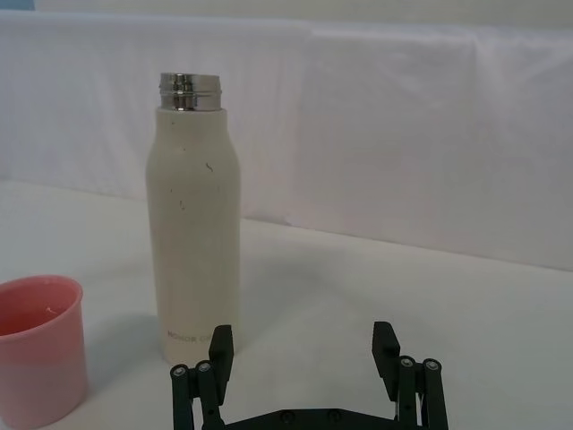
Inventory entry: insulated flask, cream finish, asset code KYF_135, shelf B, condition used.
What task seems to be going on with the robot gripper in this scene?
Possibly picking up a bottle or cup
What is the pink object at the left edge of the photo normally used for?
It is normally used for holding a drink.
Tell me the distance from the viewpoint to the bottle at x=195, y=224. I need it in m.
0.250 m
how far away is the spot at pixel x=30, y=38 from the camera in this shot
I need it in m.
0.588 m
Identify the one closer to the camera: the spot at pixel x=343, y=143 or the spot at pixel x=165, y=406.
the spot at pixel x=165, y=406
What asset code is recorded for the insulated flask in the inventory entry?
KYF_135
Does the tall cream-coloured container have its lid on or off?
Its lid is off, leaving the metal neck exposed.
